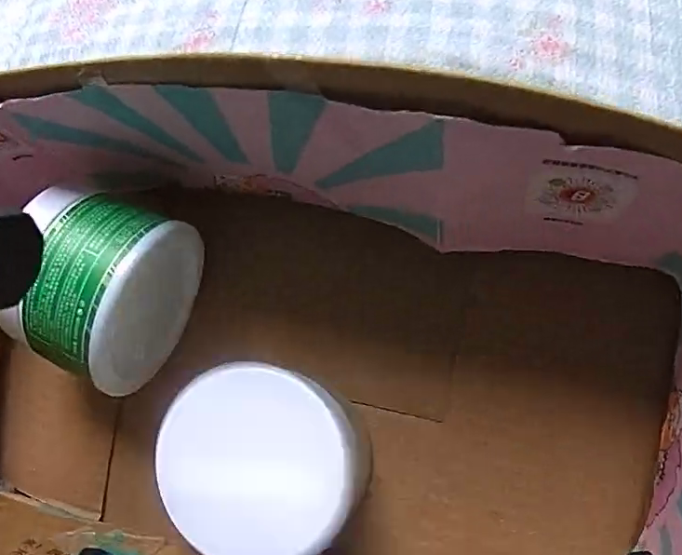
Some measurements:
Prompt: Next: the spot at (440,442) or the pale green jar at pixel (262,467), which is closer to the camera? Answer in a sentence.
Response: Weighing the spot at (440,442) against the pale green jar at pixel (262,467) for camera distance, the nearer is the pale green jar at pixel (262,467).

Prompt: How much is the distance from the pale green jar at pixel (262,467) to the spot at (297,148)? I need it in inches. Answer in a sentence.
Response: The distance from the pale green jar at pixel (262,467) to the spot at (297,148) is 4.0 in.

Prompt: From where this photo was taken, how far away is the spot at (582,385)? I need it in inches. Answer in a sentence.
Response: The camera is separated from the spot at (582,385) by 7.6 in.

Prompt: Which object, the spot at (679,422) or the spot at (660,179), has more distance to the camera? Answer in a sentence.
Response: Between the spot at (660,179) and the spot at (679,422), the one that lies farther from the camera is the spot at (679,422).

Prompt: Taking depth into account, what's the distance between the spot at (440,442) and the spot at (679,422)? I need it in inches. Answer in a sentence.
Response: The 3D distance between the spot at (440,442) and the spot at (679,422) comes to 3.5 in.

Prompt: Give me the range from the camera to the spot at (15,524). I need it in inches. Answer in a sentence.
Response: Seen from the camera, the spot at (15,524) lies at a depth of 7.5 in.

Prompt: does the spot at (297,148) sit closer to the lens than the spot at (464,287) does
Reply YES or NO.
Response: YES

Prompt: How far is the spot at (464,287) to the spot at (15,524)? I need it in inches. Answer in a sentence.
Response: Measured in 3D, the distance from the spot at (464,287) to the spot at (15,524) is 8.0 in.

